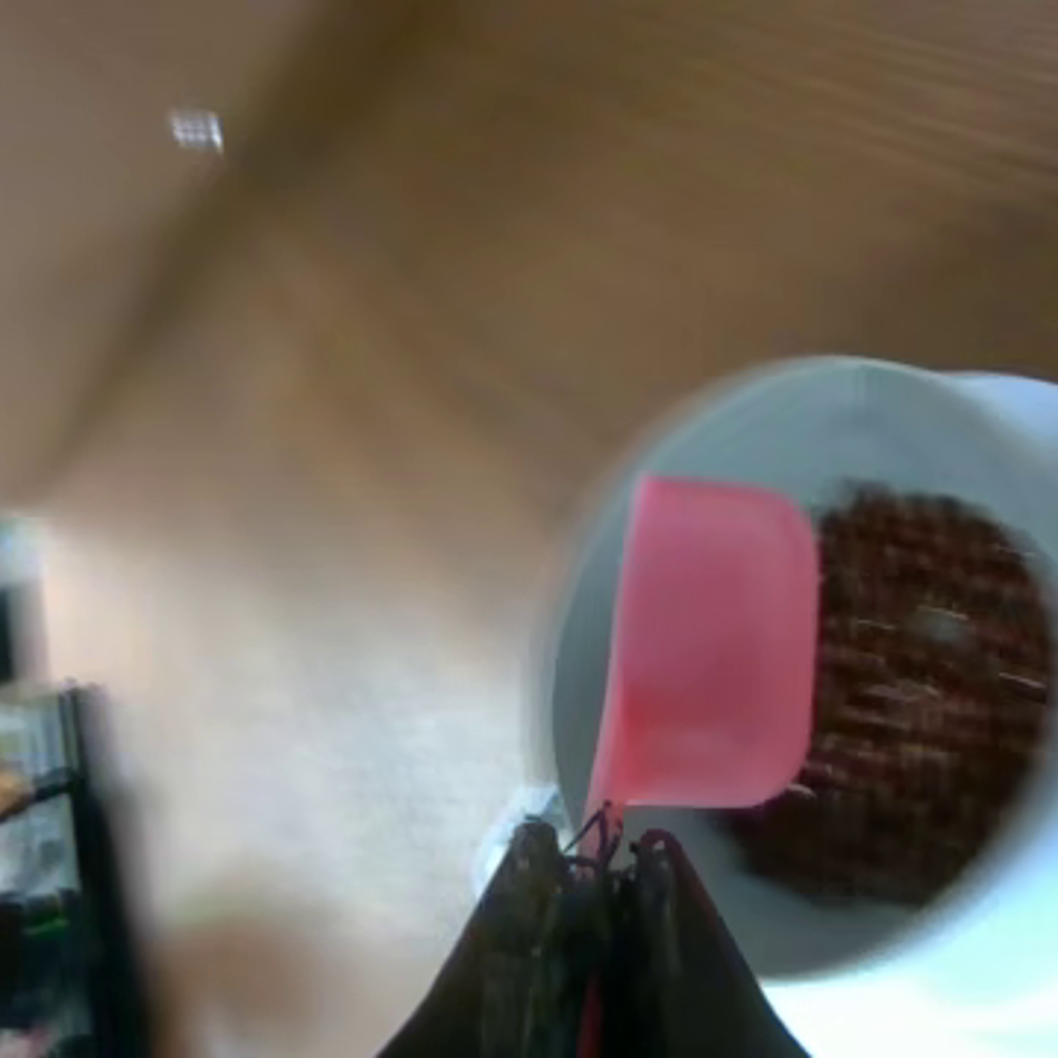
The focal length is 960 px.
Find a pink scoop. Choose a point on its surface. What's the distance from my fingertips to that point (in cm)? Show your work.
Where the fingertips would meet: pixel (612, 878), depth ≈ 9.5 cm
Pink scoop: pixel (703, 733), depth ≈ 10.4 cm
Forward = object depth − fingertip depth = 10.4 − 9.5 = 0.9 cm
Right of the fingertips ≈ 1.0 cm
Down from the fingertips ≈ -1.3 cm
Distance = √(forward² + right² + down²) = √(0.9² + 1.0² + (-1.3)²) = 1.9 cm
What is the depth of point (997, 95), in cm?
29.8
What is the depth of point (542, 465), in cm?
38.8
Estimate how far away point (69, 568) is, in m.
0.74
